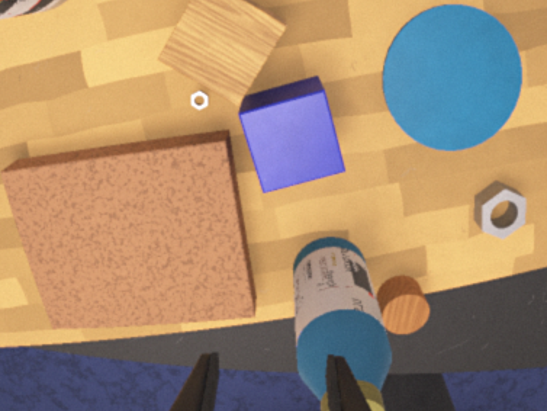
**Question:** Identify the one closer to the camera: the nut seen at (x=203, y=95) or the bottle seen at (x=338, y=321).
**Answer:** bottle

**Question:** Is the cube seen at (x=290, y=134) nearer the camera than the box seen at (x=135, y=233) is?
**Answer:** yes

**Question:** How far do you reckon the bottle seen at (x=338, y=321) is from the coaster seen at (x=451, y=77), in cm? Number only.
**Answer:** 16.2

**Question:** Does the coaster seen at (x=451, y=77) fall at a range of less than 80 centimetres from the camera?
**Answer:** yes

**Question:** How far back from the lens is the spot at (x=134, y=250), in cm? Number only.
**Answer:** 33.1

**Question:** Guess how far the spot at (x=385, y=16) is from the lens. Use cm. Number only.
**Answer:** 29.9

